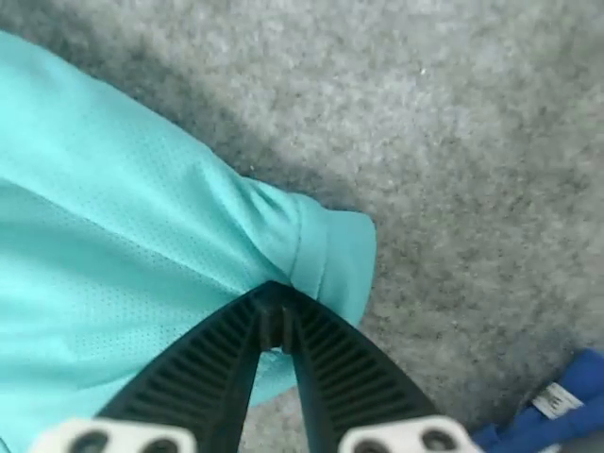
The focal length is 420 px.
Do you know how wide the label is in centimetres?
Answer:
Around 1.0 cm
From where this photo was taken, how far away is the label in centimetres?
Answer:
Around 13.4 cm
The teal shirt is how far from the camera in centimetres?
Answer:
Around 11.5 cm
